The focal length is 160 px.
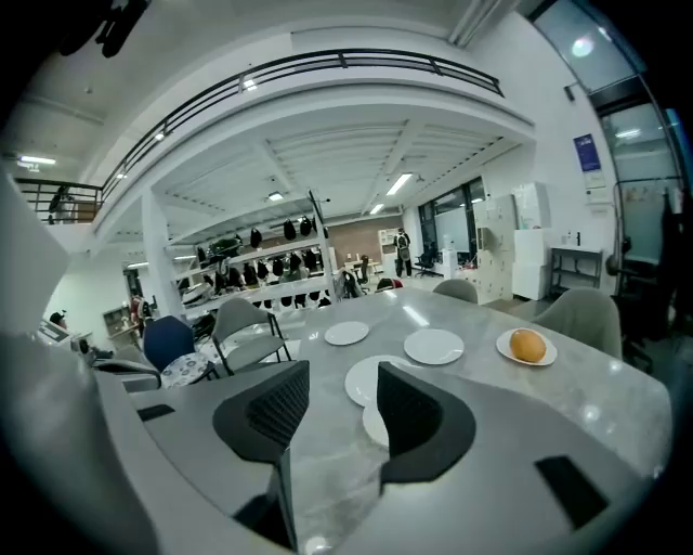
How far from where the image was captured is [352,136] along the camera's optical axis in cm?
186.7

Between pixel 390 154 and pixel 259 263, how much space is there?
9.357ft

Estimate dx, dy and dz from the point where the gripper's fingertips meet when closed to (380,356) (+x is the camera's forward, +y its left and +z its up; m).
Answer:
(0.287, -0.108, -0.135)

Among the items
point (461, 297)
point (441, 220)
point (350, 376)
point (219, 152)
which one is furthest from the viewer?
point (441, 220)

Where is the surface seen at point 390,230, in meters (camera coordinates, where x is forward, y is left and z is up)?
(4.983, -1.572, 1.673)

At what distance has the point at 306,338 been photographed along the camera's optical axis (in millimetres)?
585

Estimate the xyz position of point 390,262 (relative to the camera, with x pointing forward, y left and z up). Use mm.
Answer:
(5090, -1572, 632)

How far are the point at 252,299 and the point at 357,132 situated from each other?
2.53 metres

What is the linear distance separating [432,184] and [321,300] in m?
4.67

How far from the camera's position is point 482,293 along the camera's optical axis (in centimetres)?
273.2

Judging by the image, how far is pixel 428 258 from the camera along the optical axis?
16.246 feet

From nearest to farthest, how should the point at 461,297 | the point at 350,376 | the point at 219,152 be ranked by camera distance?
the point at 350,376 < the point at 461,297 < the point at 219,152

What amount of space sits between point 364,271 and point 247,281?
3.11m

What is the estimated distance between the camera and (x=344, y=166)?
107.03 inches

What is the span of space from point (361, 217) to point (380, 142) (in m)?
3.08

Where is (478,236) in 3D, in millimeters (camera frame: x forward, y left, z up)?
(2571, -2653, 888)

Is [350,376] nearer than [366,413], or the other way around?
[366,413]

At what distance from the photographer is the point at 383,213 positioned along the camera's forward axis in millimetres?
5152

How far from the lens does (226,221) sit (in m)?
1.42

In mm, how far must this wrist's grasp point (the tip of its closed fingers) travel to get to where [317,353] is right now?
409

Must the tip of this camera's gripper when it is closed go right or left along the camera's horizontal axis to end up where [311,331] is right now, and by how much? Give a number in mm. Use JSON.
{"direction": "left", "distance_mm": 114}

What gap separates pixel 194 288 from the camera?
5.259 feet

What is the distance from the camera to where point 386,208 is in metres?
5.05

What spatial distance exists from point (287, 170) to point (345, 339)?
3.05 m

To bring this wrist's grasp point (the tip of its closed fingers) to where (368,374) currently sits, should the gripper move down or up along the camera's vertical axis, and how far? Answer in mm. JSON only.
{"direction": "down", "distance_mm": 156}

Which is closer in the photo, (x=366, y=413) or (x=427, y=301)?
(x=366, y=413)
